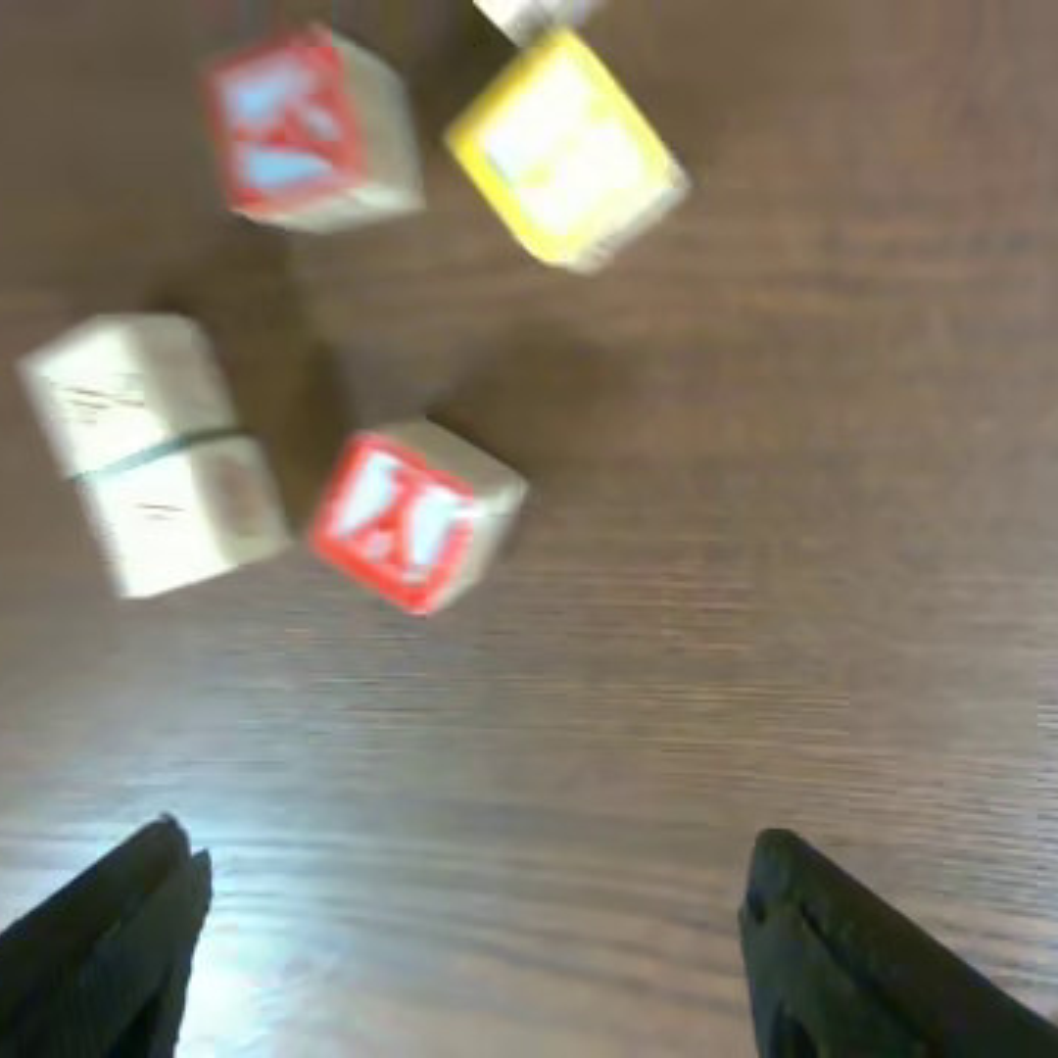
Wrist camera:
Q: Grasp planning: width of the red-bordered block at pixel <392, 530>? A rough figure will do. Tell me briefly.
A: I'd estimate 3 centimeters.
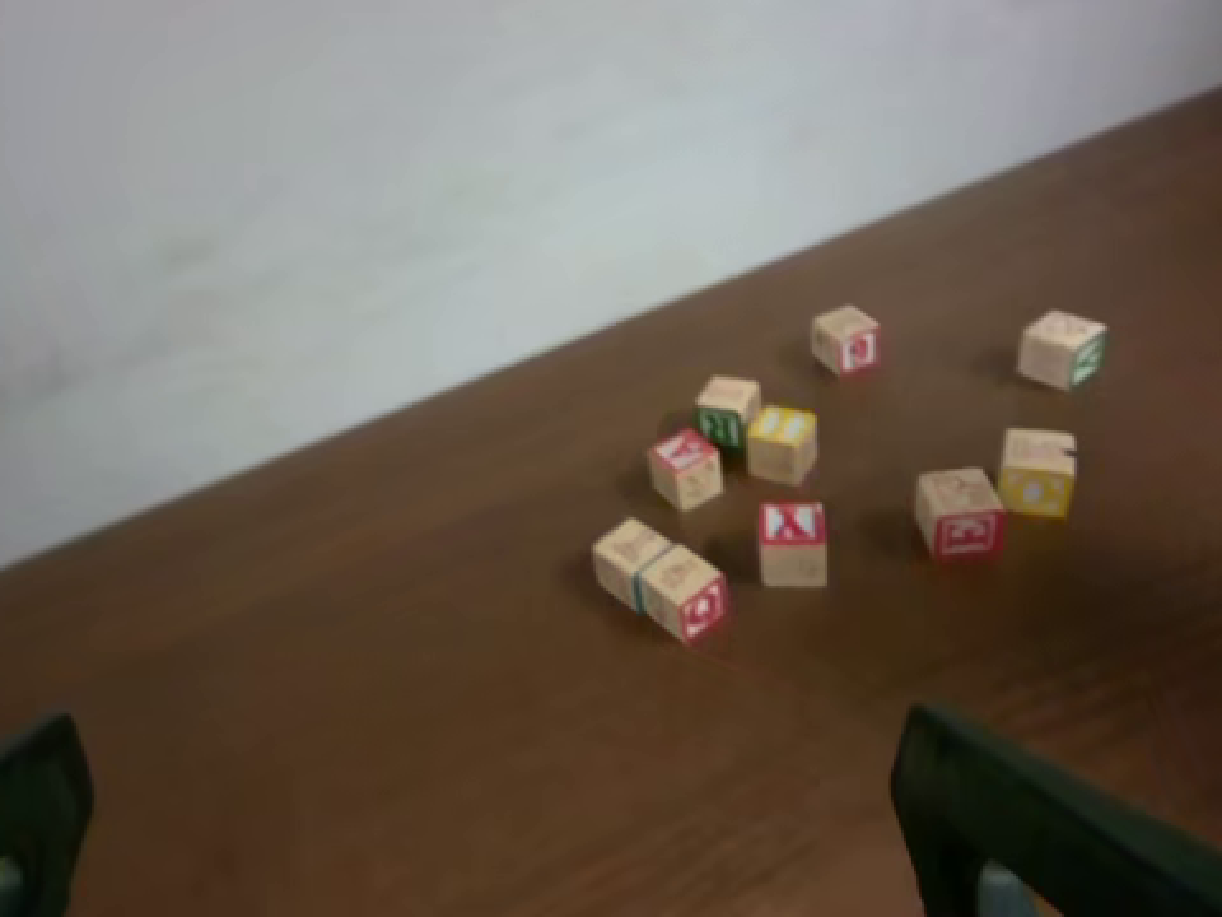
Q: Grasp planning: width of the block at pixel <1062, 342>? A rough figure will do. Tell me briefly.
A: I'd estimate 4 centimeters.
